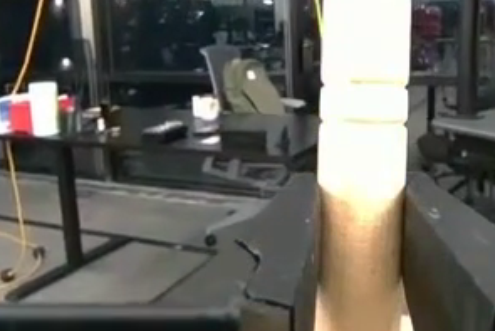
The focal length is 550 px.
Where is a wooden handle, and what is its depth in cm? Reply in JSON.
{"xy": [363, 182], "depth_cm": 9.9}
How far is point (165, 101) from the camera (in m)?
4.080
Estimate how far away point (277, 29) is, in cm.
378.7
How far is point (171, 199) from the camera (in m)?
3.779
